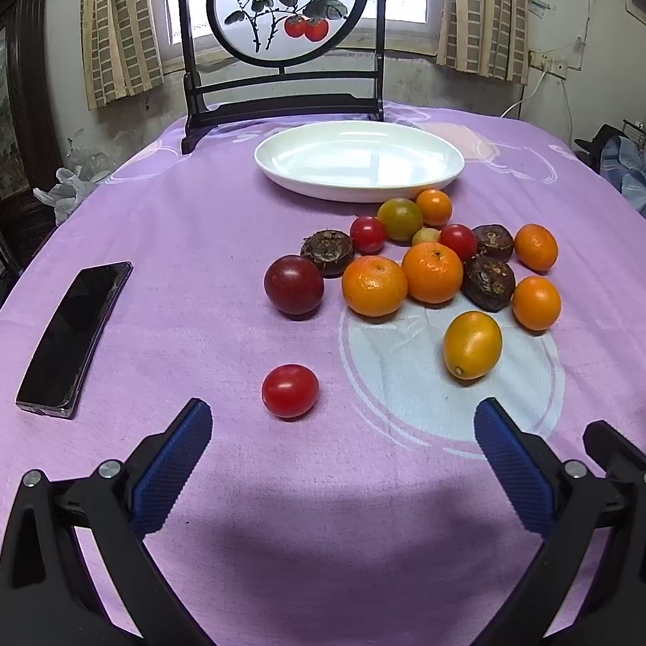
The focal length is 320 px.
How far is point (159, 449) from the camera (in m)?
0.074
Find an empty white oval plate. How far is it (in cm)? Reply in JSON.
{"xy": [414, 142], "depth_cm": 40.9}
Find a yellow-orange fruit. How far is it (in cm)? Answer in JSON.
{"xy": [472, 344], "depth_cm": 16.5}
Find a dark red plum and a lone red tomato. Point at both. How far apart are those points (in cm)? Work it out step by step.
Dark red plum: at (294, 285), depth ≈ 19.8 cm
Lone red tomato: at (290, 390), depth ≈ 15.6 cm
Offset across the image ≈ 5.7 cm
Depth offset = 19.8 − 15.6 = 4.2 cm
Straight-line distance = √(offset across the image² + depth offset²) = √(5.7² + 4.2²) = 7.1 cm
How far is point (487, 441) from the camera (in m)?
0.097
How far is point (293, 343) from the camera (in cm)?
20.2
